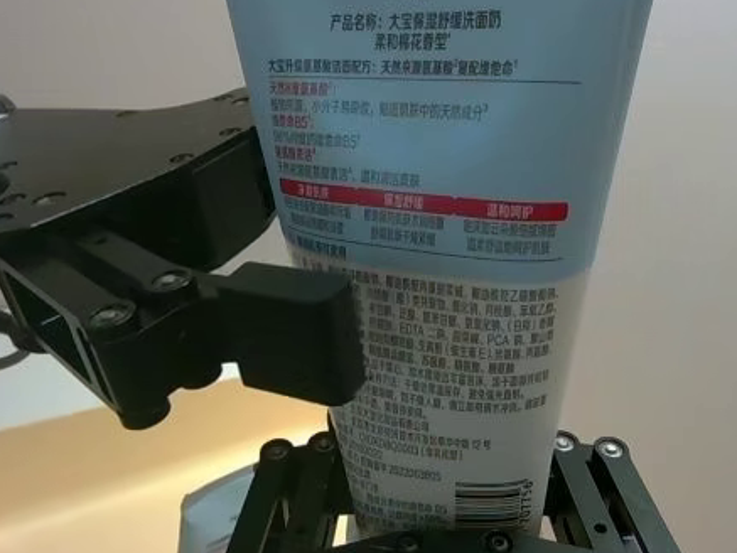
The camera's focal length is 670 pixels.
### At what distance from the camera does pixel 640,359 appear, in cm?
I'd say 41.4 cm.

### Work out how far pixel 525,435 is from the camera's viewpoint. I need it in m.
It's 0.122 m away.

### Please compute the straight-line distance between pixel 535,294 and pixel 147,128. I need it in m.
Somewhere around 0.099 m.

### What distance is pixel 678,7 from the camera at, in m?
Estimated at 0.379 m.

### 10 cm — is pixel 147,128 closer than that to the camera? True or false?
false

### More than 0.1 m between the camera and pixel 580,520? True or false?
true

